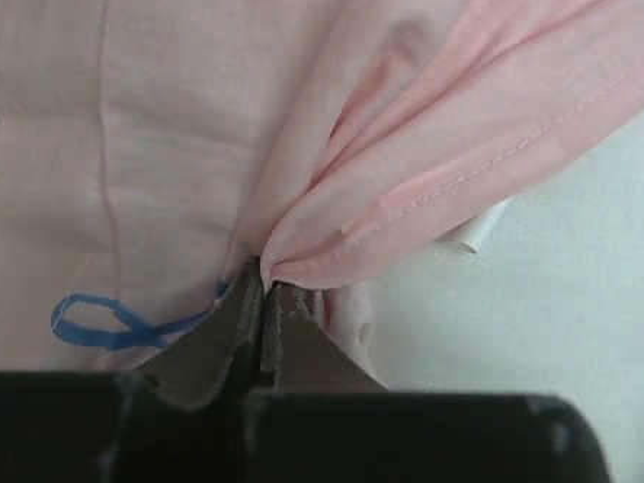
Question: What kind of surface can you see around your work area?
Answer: There is a plain, pale whitish surface on the right side of the view.

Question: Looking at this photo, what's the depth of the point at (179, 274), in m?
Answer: Around 0.142 m

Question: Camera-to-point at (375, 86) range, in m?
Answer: Around 0.119 m

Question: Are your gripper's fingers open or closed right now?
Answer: They look closed, with their tips together.

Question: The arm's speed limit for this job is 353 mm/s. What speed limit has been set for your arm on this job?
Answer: 353 mm/s

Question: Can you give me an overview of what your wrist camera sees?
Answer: My dark gripper reaches in from the bottom of the view to a pale pink, stitched piece of fabric, which is bunched into folds at the fingertips. A blue looped marking or strip shows at the lower left, and a pale, plain surface is visible on the right.

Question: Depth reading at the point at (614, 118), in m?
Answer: Around 0.124 m

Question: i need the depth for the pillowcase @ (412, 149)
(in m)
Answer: Around 0.120 m

